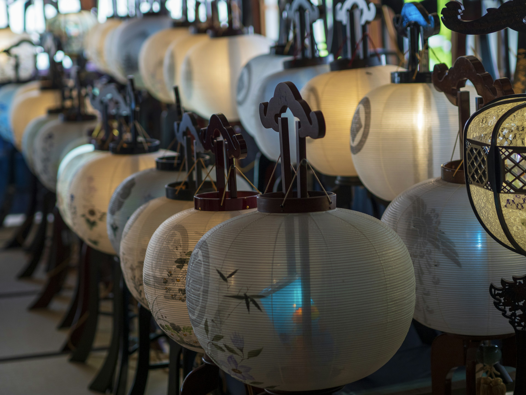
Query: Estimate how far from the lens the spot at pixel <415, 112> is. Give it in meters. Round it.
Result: 1.8 meters
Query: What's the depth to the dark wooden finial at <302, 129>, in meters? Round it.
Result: 1.4 meters
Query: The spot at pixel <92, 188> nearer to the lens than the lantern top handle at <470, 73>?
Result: No
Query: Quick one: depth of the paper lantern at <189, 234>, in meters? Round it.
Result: 1.6 meters
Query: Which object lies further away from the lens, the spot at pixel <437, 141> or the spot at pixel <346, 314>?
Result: The spot at pixel <437, 141>
